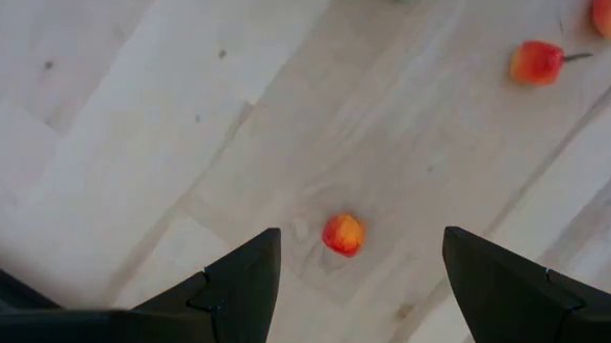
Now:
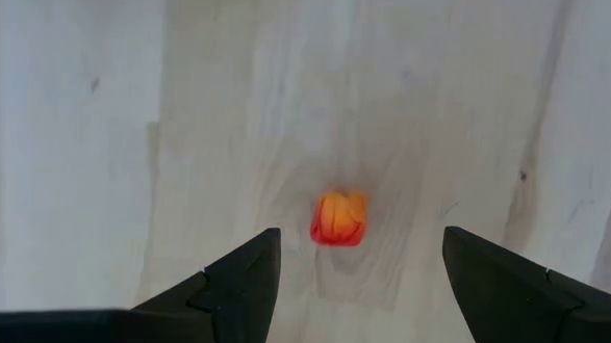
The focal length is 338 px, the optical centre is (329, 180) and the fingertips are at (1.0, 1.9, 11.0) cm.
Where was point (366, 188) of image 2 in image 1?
[369, 223]
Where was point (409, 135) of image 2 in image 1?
[411, 204]
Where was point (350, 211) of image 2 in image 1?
[357, 234]
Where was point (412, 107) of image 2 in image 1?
[422, 189]
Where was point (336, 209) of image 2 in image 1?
[350, 229]
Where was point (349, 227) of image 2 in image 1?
[352, 244]
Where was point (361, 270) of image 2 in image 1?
[337, 272]
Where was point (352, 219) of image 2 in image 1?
[356, 240]
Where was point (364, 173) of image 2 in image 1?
[372, 212]
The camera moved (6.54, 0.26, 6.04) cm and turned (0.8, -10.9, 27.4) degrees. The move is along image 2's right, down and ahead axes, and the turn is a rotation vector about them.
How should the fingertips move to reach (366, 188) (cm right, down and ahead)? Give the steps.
Same point in image 1: (369, 223)
Lens distortion: small
Corrected for the turn = (369, 223) rotated by (-0.8, 10.9, -27.4) degrees = (452, 190)
Parallax in x = 452 - 366 = 86 px
Pixels from centre = 452 - 329 = 123 px
Depth = (focal length × move right - pixels from centre × move ahead) / parallax = (338 × 6.54 - 123 × 6.04) / 86 = (2210.52 - 742.92) / 86 = 1467.6 / 86 = 17.1 cm
Right of the camera = (x - centre x) × depth / focal length = (366 - 329) × 17.1 / 338 = 1.9 cm
Down from the camera = (y - centre y) × depth / focal length = (188 - 180) × 17.1 / 338 = 0.4 cm
Offset = (right, down, depth) - fingertips = (1.9, 0.4, 17.1) - (1.0, 1.9, 11.0) = (0.9, -1.5, 6.1) cm
Would closing now pinch that exact spot? no
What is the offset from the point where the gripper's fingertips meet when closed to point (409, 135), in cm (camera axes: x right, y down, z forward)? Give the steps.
Same point in image 1: (411, 204)
Lens distortion: small
Corrected for the turn = (411, 204) rotated by (-0.8, 10.9, -27.4) degrees = (484, 151)
Parallax in x = 484 - 409 = 75 px
Pixels from centre = 484 - 329 = 155 px
Depth = (focal length × move right - pixels from centre × move ahead) / parallax = (338 × 6.54 - 155 × 6.04) / 75 = (2210.52 - 936.2) / 75 = 1274.32 / 75 = 17.0 cm
Right of the camera = (x - centre x) × depth / focal length = (409 - 329) × 17.0 / 338 = 4.0 cm
Down from the camera = (y - centre y) × depth / focal length = (135 - 180) × 17.0 / 338 = -2.3 cm
Offset = (right, down, depth) - fingertips = (4.0, -2.3, 17.0) - (1.0, 1.9, 11.0) = (3.0, -4.2, 6.0) cm
Would closing now pinch that exact spot? no
